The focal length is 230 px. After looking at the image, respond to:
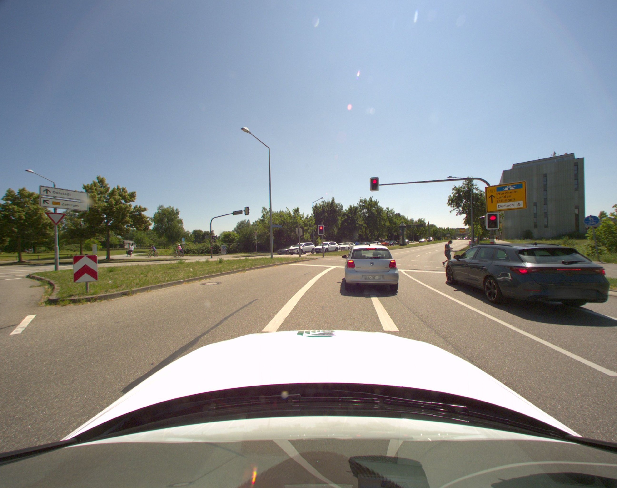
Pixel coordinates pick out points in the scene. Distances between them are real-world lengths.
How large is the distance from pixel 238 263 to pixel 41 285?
28.3 ft

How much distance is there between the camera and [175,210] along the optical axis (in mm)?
57130

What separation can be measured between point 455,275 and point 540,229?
3660 inches

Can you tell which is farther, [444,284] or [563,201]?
[563,201]

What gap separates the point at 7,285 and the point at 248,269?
10.3 meters

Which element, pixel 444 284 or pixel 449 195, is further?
pixel 449 195

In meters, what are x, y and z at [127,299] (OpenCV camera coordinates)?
(-5.39, 1.63, 6.73)

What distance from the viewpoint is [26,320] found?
196 inches

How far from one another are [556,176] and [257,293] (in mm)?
100831

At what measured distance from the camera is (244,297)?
22.1 feet

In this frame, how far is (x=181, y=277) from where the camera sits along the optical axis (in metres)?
9.71

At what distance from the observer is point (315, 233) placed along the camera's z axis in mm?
49682

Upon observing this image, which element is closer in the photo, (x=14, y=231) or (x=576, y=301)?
(x=576, y=301)

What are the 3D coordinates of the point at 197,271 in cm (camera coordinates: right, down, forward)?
(-581, 141, 1165)

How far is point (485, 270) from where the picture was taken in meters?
6.05

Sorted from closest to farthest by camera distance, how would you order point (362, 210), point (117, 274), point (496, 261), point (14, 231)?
point (496, 261) < point (117, 274) < point (14, 231) < point (362, 210)

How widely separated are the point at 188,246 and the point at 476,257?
4612cm

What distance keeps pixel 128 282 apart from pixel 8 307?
266 cm

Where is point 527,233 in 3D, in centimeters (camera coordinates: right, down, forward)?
(6551, -262, 7051)

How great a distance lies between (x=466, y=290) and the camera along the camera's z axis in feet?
23.4

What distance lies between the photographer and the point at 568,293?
452 centimetres

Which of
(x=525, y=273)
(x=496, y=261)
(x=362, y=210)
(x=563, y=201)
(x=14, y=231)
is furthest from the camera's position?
(x=563, y=201)

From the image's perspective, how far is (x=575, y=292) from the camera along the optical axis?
4502 mm
